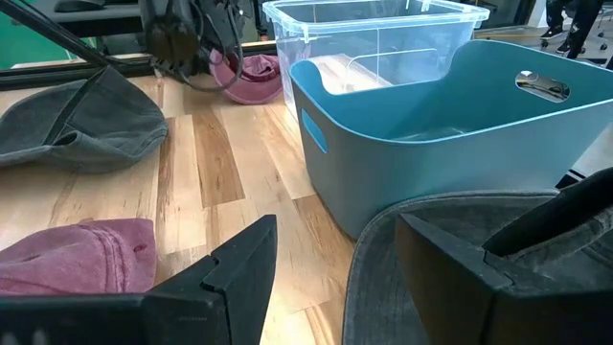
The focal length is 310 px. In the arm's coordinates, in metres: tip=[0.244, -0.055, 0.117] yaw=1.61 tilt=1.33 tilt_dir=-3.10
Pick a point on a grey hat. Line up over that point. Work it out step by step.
Grey hat: at (383, 278)
Where the gripper would land: below the picture
Offset right in the picture ~ 0.038 m
Offset up in the picture ~ 0.062 m
Picture right, in the arm's axes = (cos(yaw), sin(yaw)) = (cos(1.61), sin(1.61)) = (-0.039, 0.999)
Picture up, in the arm's axes = (-sin(yaw), cos(yaw)) = (-0.999, -0.039)
Move = offset right * picture right + offset up * picture up = 0.038 * (-0.039, 0.999) + 0.062 * (-0.999, -0.039) = (-0.063, 0.036) m
Goal = tip + move = (0.244, -0.055) + (-0.063, 0.036) = (0.181, -0.019) m
Length of the move = sqrt((-0.063)**2 + 0.036**2) = 0.073 m
Lined up before the move (within 0.02 m)? 0.073 >= 0.02, so no
